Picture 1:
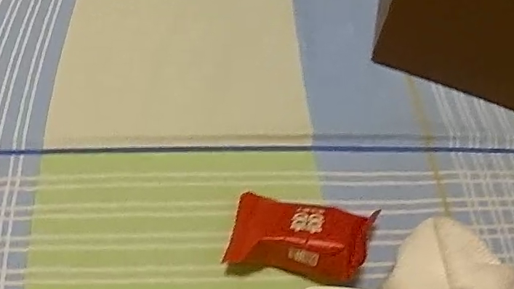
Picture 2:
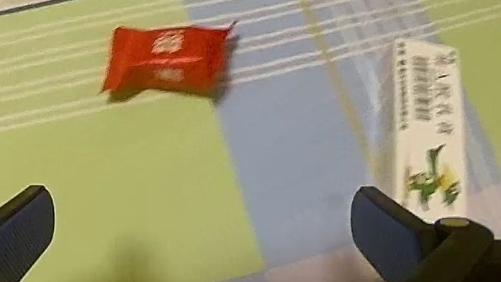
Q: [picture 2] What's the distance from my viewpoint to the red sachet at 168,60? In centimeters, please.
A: 26.2 centimeters
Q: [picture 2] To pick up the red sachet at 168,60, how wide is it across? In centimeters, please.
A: 3.3 centimeters
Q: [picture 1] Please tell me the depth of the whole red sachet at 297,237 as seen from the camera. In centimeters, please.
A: 23.3 centimeters
